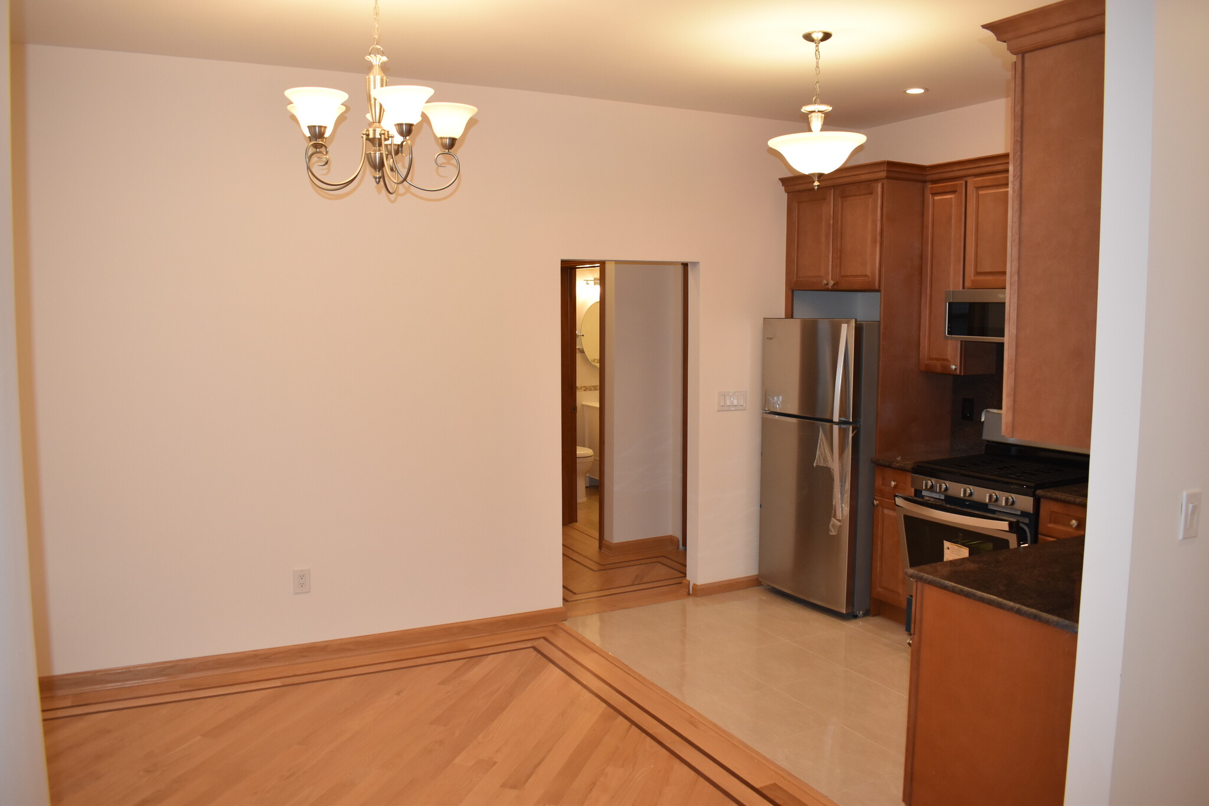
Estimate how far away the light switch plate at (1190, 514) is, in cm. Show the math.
Opposite edges: (1192, 489), (1187, 538)
True span ≈ 11.8 cm
Span in pixels = √((1192 − 1187)² + (538 − 489)²) = 49 px
Focal length ≈ 870 px
Depth = focal length × true span / span in pixels = 870 × 11.8 / 49 = 209.5 cm
